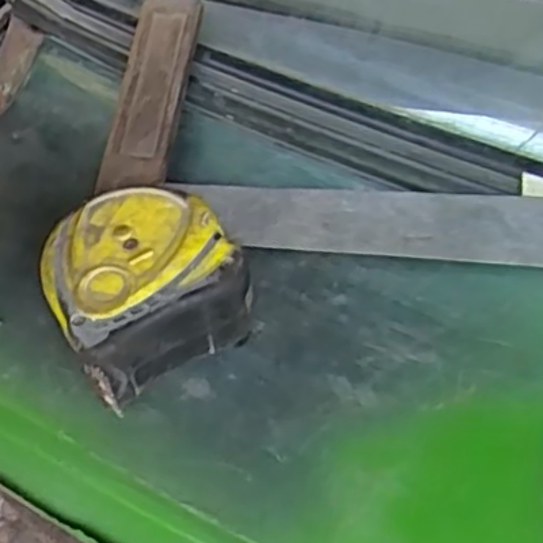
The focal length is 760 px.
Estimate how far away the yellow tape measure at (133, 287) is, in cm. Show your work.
Opposite edges: (95, 197), (192, 359)
True size ≈ 6.6 cm
Size in the image = √((192 - 95)² + (359 - 197)²) = 189 px
Distance from the camera = focal length · true size / size in the image = 760 · 6.6 / 189 = 26.5 cm
